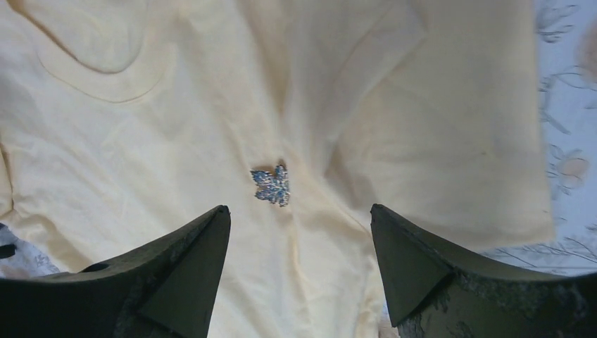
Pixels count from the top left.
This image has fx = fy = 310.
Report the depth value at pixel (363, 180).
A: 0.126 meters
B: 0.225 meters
B: 0.225 meters
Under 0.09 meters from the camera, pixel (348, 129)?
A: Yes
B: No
B: No
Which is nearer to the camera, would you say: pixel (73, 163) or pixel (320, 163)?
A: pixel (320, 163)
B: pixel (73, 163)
A: pixel (320, 163)
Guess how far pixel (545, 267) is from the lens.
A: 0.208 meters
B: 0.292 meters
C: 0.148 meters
A: 0.208 meters
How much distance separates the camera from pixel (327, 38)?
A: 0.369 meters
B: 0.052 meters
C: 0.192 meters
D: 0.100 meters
C: 0.192 meters
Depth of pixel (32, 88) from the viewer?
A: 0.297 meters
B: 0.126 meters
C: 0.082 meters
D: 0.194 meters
A: 0.297 meters
